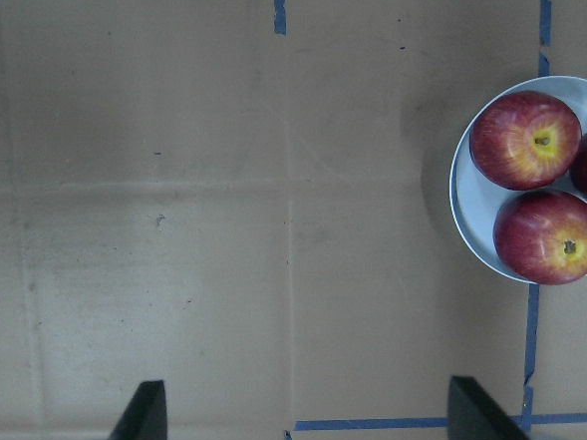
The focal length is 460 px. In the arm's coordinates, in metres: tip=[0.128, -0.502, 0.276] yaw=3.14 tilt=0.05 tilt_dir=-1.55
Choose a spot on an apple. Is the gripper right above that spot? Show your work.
Apple: pixel (525, 135)
Going straight down, the gripper lands at: (284, 267)
Offset right in the image ~ 0.183 m
Offset up in the image ~ 0.108 m
Image right, in the arm's axes = (cos(yaw), sin(yaw)) = (cos(3.14), sin(3.14)) = (-1.000, 0.002)
Image up, in the arm's axes = (-sin(yaw), cos(yaw)) = (-0.002, -1.000)
Move = offset right * image right + offset up * image up = 0.183 * (-1.000, 0.002) + 0.108 * (-0.002, -1.000) = (-0.183, -0.108) m
Target = tip + move = (0.128, -0.502) + (-0.183, -0.108) = (-0.055, -0.610) m
Distance to move = sqrt((-0.183)**2 + (-0.108)**2) = 0.212 m
Lined up (within 0.02 m)? 0.212 >= 0.02, so no
